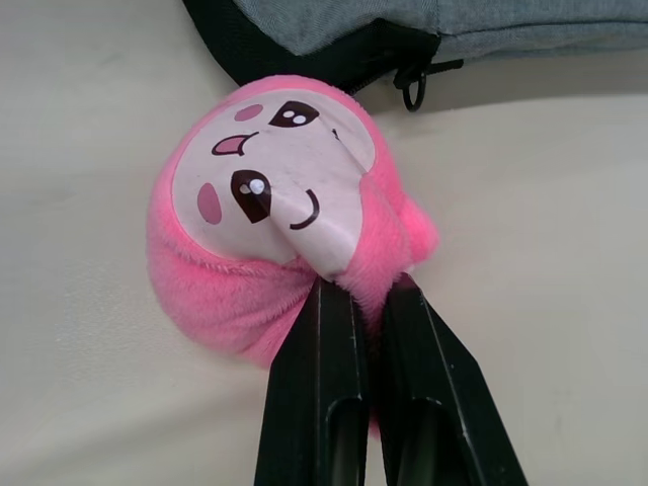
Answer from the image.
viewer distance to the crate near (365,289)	Not found
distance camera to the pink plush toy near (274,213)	7.8 cm
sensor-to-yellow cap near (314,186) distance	Not found
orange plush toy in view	No
